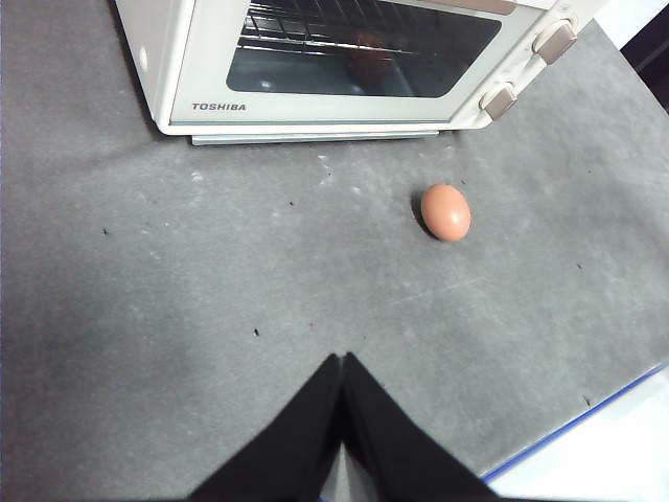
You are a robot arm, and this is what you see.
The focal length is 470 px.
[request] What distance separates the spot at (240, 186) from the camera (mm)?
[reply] Approx. 397 millimetres.
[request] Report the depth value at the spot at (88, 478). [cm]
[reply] Approx. 25.9 centimetres.
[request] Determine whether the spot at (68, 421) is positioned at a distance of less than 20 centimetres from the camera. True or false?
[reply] False.
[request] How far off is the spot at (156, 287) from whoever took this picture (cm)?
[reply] Approx. 32.5 centimetres.
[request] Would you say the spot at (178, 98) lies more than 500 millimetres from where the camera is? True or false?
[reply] False.
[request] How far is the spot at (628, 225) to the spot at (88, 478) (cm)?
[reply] Approx. 66.8 centimetres.
